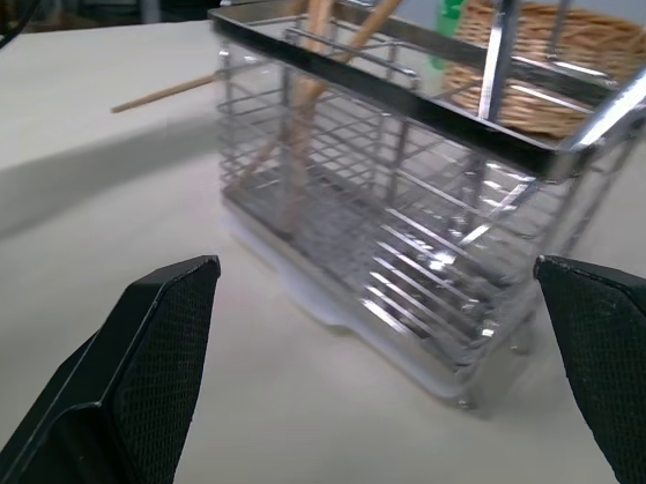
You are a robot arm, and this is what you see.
More than 0.098 meters between the camera and pixel <638, 441>? (Y/N) -> N
Depth reading at pixel <625, 308>? A rough figure will do. Tell me briefly. -> Around 0.07 meters.
Depth to pixel <437, 302>, please. A rough figure will do. Answer in a sentence. -> That's 0.21 meters.
What distance separates pixel <139, 377> from the camera? A rough figure will do. Tell me briefly. -> Roughly 0.06 meters.
At what distance from the camera does pixel <398, 344> appear? A rough figure will do. Tell me briefly. -> Close to 0.24 meters.
